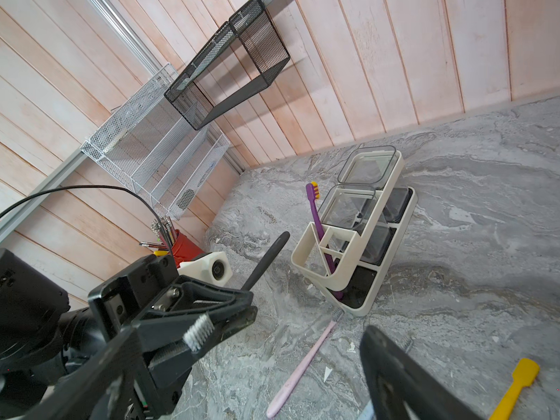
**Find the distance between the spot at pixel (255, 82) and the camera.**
56.5 cm

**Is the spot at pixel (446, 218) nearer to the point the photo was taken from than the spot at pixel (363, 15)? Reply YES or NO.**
YES

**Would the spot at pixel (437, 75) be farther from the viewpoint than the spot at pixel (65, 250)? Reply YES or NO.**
NO

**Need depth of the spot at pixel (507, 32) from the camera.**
41.9 cm

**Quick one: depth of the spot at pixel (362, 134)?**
67.2 cm

